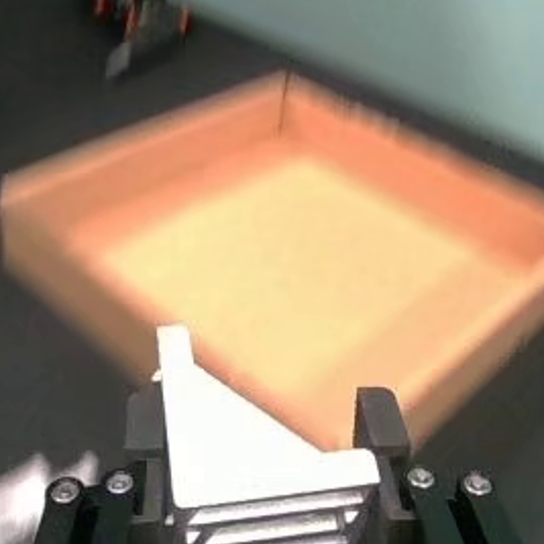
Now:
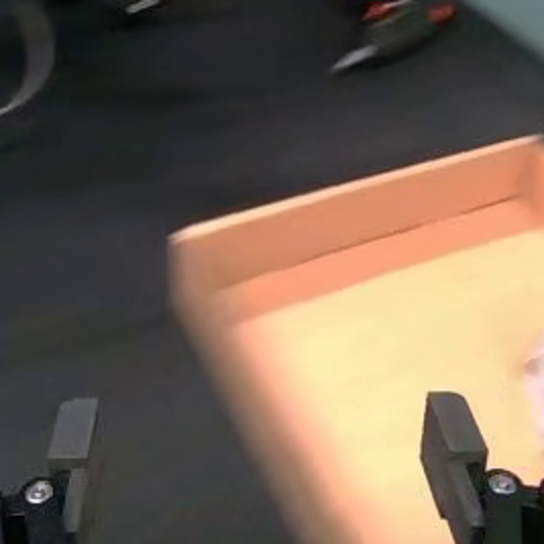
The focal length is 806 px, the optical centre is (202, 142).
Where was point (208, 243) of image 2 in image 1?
[34, 203]
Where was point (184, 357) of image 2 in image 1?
[28, 304]
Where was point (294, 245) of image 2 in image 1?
[105, 197]
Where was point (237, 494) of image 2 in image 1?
[105, 390]
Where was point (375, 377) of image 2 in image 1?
[199, 283]
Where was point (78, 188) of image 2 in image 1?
out of view
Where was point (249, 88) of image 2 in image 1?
[31, 99]
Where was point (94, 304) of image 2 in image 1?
out of view
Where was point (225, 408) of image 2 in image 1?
[76, 332]
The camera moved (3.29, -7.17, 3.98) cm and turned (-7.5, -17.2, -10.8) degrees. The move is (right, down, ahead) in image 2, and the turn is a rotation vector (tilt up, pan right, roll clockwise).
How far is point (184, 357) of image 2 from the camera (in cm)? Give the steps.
Match in image 1: (28, 304)
Lens distortion: small
Without the rotation = (28, 304) rotated by (7.5, 17.2, 10.8) degrees = (256, 182)
Disparity in y = 182 − 357 = -175 px
Pixels from centre = 182 − 142 = 40 px
Depth = (focal length × move down − pixels from centre × move ahead) / disparity = (806 × (-7.17) − 40 × 3.98) / (-175) = (-5779.02 − 159.2) / (-175) = -5938.22 / (-175) = 33.9 cm
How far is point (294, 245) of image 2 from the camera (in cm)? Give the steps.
Match in image 1: (105, 197)
Lens distortion: small
Without the rotation = (105, 197) rotated by (7.5, 17.2, 10.8) degrees = (349, 95)
Disparity in y = 95 − 245 = -150 px
Pixels from centre = 95 − 142 = -47 px
Depth = (focal length × move down − pixels from centre × move ahead) / disparity = (806 × (-7.17) − (-47) × 3.98) / (-150) = (-5779.02 − (-187.06)) / (-150) = -5591.96 / (-150) = 37.3 cm
